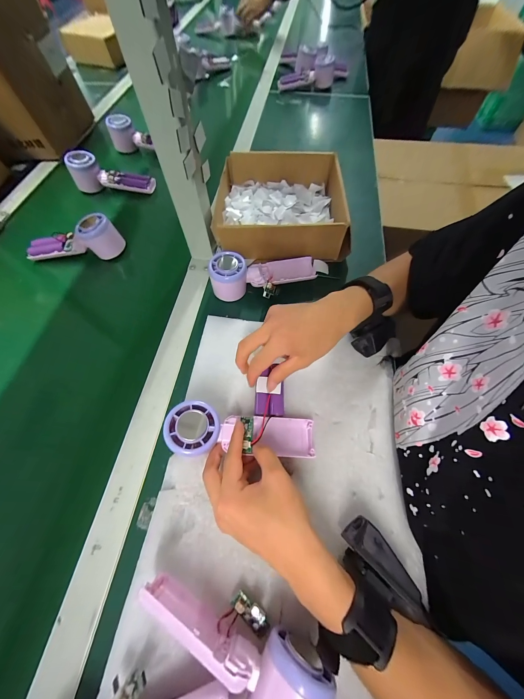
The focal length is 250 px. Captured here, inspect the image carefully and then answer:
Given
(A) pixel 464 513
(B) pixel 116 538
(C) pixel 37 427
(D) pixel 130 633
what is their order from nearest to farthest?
1. (A) pixel 464 513
2. (D) pixel 130 633
3. (B) pixel 116 538
4. (C) pixel 37 427

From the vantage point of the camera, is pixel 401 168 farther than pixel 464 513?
Yes

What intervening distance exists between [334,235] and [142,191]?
1.378 feet

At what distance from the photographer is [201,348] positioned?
35.3 cm

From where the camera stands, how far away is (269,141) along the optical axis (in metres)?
0.87

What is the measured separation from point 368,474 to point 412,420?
80 millimetres

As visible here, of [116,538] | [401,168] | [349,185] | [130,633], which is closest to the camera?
[130,633]

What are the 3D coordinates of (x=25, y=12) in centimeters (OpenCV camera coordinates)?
(-44.5, -63.5, 47.1)

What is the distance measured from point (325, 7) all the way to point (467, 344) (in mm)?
1313

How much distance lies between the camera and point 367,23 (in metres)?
0.89

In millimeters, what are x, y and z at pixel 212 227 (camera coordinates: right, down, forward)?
(-78, -191, 392)

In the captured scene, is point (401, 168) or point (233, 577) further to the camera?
point (401, 168)

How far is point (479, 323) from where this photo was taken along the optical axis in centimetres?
21.1

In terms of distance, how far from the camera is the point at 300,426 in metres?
0.30

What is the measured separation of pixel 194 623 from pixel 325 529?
14.2 cm

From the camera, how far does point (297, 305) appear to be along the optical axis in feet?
0.96

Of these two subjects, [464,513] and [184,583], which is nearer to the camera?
[464,513]

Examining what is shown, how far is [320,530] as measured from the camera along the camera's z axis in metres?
0.26

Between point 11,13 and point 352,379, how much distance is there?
881mm

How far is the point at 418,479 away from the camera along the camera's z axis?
0.24 meters

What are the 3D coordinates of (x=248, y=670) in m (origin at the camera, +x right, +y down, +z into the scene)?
(-0.010, 0.240, 0.187)

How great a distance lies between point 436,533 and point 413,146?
935mm

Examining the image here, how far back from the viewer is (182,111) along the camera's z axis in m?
0.27
